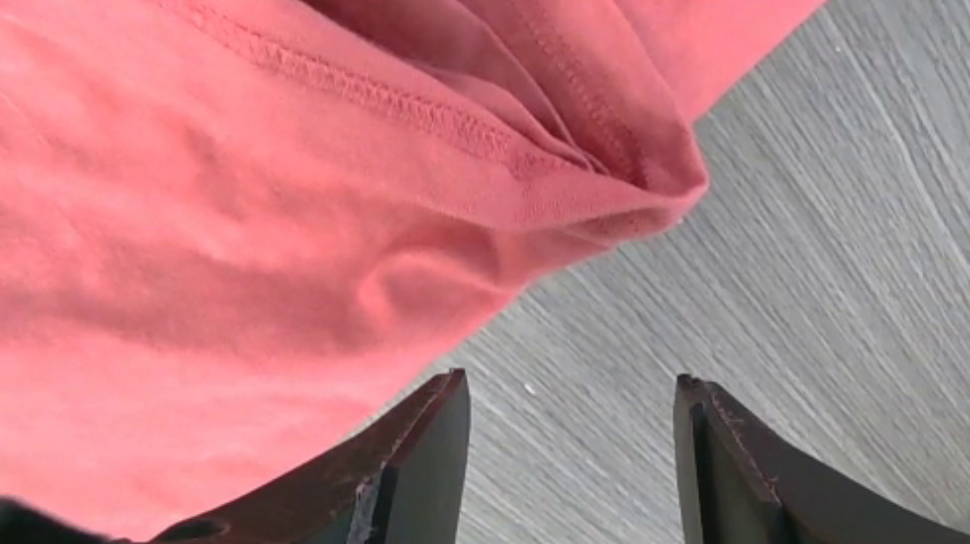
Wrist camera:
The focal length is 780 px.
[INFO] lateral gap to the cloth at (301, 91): 0.046 m to the left
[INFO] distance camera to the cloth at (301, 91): 0.130 m
